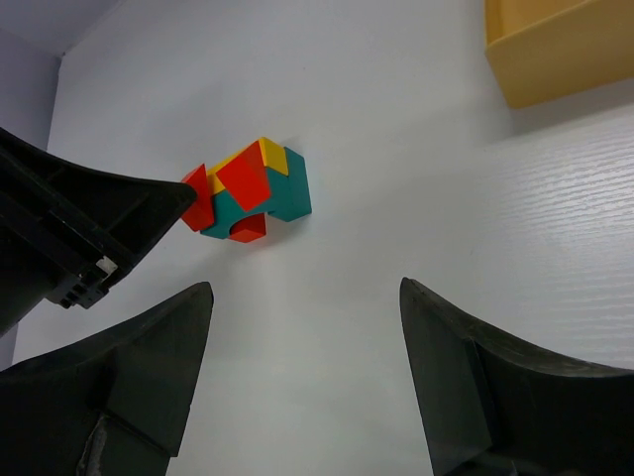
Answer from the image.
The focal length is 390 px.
[INFO] depth to the wood block tower located at (253, 189) (m): 0.268
[INFO] depth reading for point (474, 61) (m): 0.254
[INFO] 3D distance between the wood block tower located at (253, 189) and point (166, 282) (m): 0.187
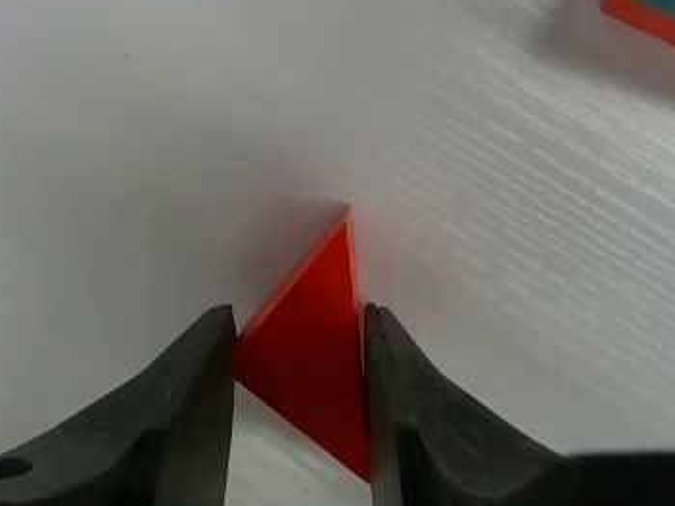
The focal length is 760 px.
[INFO] depth to point (555, 351) (m): 0.159
[INFO] depth reading for the red triangular wedge located at (309, 347) (m): 0.139
[INFO] 3D distance between the red triangular wedge located at (309, 347) and point (386, 324) (m): 0.016
